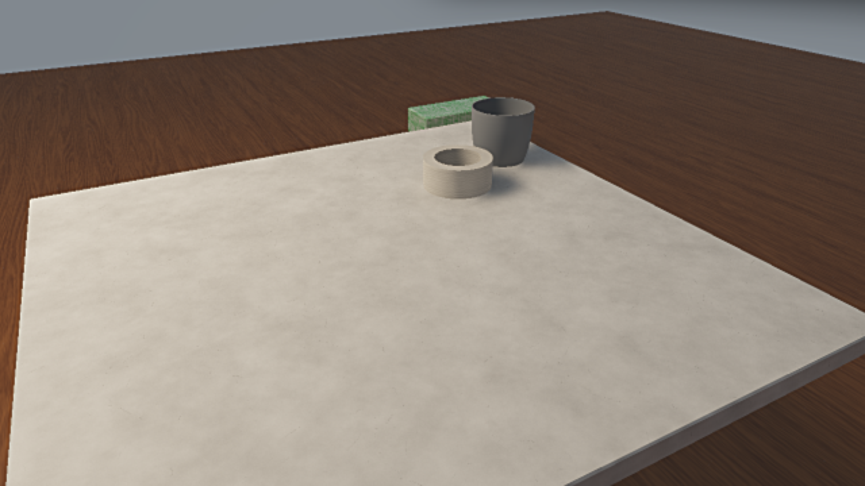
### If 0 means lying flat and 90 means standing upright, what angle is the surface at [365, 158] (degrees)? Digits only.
0

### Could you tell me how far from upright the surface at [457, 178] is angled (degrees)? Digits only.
0

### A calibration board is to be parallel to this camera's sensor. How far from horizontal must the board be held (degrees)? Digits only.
61

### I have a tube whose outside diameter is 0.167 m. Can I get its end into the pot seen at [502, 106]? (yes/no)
No

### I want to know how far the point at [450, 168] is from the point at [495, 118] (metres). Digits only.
0.141

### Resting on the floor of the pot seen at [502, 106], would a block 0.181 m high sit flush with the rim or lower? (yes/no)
No

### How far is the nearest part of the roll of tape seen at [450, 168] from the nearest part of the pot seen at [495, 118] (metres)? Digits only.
0.034

